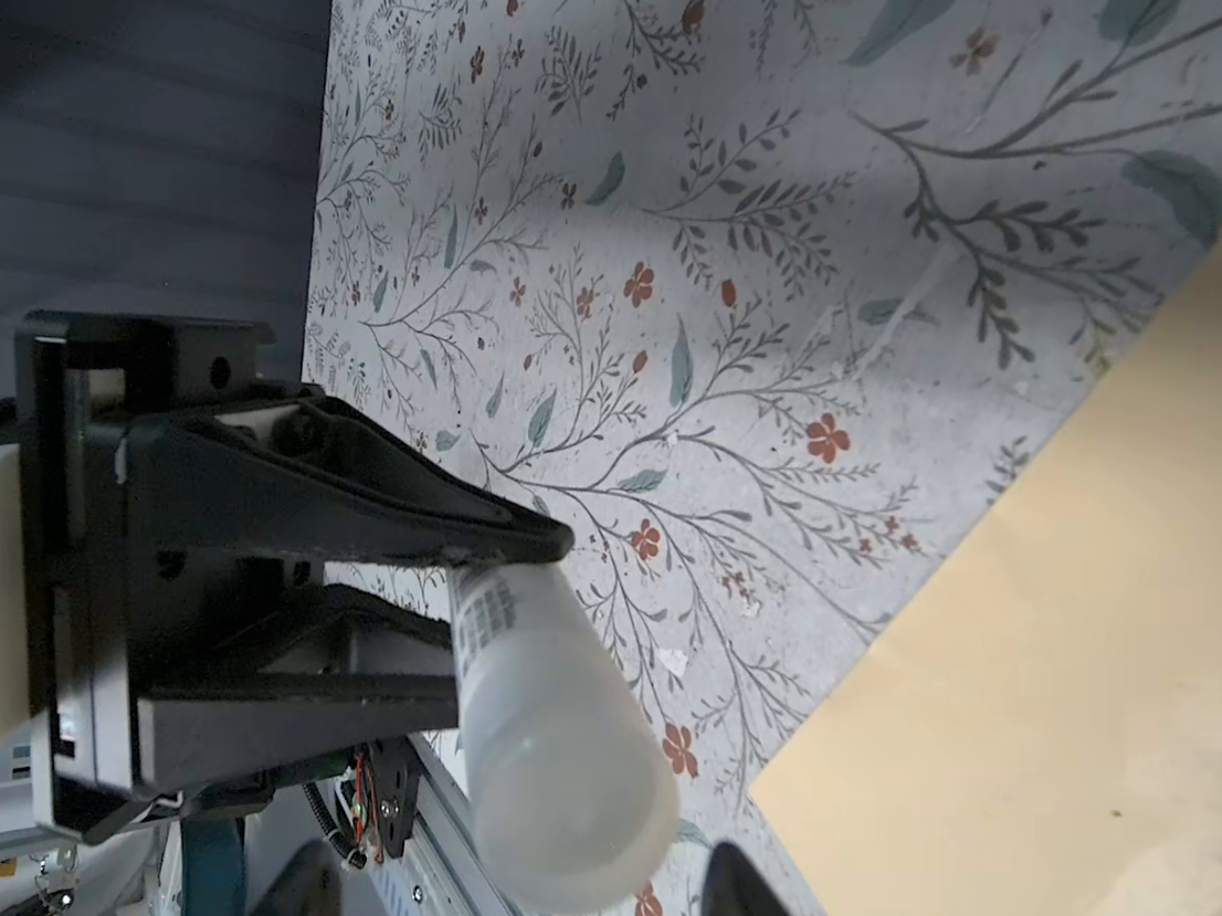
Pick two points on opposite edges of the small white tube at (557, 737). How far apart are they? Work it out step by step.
True span ≈ 2.3 cm
Opposite edges: (463, 748), (647, 727)
Apparent span = √((647 − 463)² + (748 − 727)²) = 185 px
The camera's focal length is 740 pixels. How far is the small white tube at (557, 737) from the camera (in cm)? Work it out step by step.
Depth = focal length × true span / apparent span = 740 × 2.3 / 185 = 9.2 cm
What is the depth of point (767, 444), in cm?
24.6
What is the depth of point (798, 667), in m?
0.235
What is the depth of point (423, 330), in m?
0.475
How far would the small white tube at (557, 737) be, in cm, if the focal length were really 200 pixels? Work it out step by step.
Depth = focal length × true span / apparent span = 200 × 2.3 / 185 = 2.5 cm
